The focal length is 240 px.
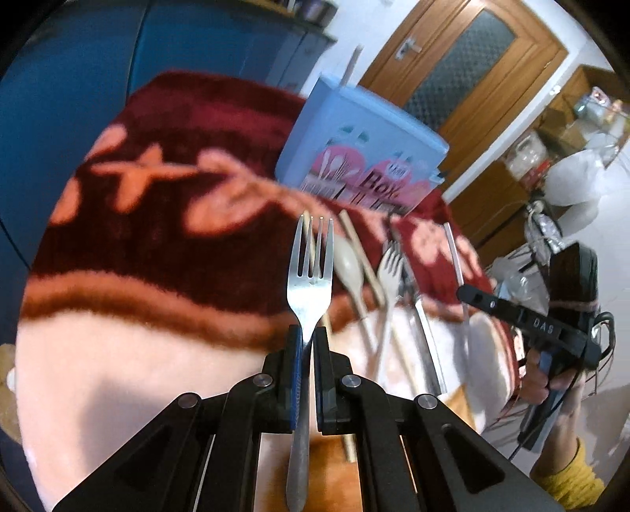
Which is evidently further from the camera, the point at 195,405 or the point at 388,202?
the point at 388,202

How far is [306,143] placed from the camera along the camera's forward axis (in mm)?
197

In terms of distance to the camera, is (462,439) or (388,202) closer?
(462,439)

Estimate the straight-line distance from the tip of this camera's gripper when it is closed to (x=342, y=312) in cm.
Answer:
4.9

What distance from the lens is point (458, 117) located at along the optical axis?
1.04m

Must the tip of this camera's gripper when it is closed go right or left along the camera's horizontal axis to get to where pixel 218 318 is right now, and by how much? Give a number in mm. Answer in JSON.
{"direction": "left", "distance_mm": 52}

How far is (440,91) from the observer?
3.212 ft

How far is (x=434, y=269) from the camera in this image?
26.5 centimetres

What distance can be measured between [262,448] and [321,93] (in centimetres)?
25.6

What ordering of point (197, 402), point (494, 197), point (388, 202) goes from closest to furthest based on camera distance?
point (197, 402), point (388, 202), point (494, 197)

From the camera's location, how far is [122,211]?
13.0cm

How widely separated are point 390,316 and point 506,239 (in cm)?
80.2

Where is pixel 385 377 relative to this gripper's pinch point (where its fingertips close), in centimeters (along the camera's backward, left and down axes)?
(-2.5, -5.4, 4.1)

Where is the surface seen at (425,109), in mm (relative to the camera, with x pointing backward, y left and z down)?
(-1101, -694, -956)

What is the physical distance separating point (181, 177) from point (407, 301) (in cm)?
22.5

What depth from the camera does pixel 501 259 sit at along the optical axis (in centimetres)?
58.5

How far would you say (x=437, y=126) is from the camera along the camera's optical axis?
1.15 meters

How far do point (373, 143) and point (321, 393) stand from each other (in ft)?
0.67

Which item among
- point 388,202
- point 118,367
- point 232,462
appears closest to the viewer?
point 232,462

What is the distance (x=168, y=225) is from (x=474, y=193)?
147.5cm

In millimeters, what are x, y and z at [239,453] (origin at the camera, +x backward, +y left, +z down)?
(-46, 17, 46)

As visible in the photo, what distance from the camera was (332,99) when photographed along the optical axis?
159mm

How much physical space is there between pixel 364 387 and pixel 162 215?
161mm

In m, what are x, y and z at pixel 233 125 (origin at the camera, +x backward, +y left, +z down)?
(-0.245, 0.091, -0.173)

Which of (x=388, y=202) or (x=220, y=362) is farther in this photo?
(x=388, y=202)

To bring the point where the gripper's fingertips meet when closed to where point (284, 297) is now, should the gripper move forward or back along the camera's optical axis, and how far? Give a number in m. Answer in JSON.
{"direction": "forward", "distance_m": 0.028}

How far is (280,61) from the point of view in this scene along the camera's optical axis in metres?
0.79
